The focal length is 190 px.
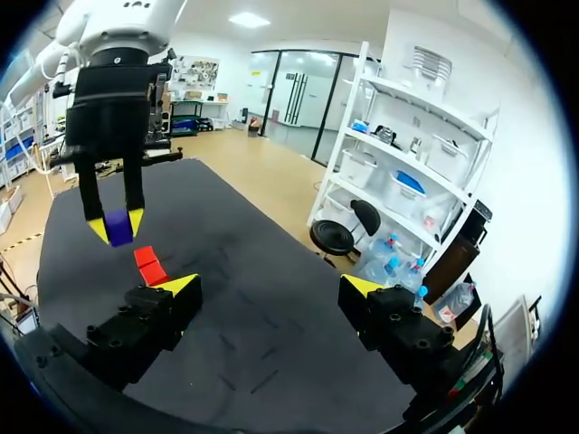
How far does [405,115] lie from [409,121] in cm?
6.7

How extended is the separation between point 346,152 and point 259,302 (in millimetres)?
1322

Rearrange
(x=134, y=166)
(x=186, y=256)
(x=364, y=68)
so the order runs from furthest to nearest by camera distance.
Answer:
1. (x=364, y=68)
2. (x=186, y=256)
3. (x=134, y=166)

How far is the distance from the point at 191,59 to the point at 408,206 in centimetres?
465.9

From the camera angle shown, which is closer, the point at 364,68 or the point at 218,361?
the point at 218,361

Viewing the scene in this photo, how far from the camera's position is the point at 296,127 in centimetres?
354.9

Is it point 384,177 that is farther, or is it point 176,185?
point 384,177

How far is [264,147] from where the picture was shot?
3.569 m

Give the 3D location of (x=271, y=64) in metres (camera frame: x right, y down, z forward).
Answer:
(-0.116, -3.285, 3.382)

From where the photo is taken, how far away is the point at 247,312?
303 millimetres

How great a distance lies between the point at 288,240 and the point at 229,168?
2212 millimetres

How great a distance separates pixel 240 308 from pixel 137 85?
1.146 feet

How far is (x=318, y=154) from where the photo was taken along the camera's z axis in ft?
11.294

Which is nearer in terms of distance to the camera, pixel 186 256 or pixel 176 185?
pixel 186 256

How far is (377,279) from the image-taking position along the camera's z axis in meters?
0.930

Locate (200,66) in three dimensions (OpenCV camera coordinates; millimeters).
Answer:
(-1718, -3238, 3126)

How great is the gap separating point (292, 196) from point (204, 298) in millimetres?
2004

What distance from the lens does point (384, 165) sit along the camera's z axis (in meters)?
1.533

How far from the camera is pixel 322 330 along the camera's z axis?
0.974ft

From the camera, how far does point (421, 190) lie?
108.5cm

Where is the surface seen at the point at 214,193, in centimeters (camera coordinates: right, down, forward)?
(-19.9, -5.3, 58.9)

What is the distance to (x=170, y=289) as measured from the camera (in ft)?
0.249

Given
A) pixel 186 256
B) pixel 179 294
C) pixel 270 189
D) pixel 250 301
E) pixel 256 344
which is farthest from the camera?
pixel 270 189
